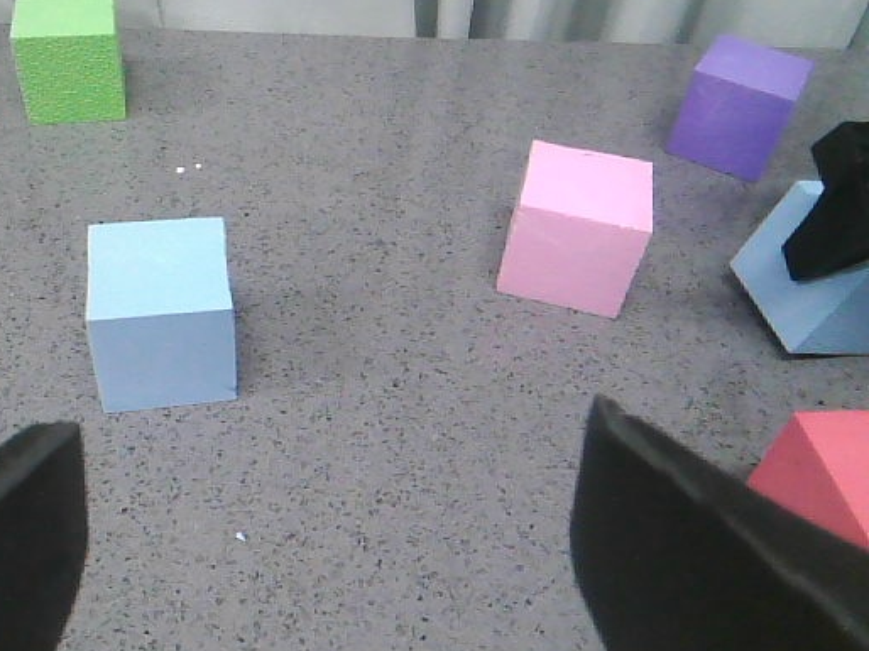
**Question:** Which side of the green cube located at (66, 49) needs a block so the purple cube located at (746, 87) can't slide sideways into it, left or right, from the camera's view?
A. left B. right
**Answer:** B.

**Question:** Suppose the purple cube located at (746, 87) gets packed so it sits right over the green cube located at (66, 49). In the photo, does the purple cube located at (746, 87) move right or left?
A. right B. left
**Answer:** B.

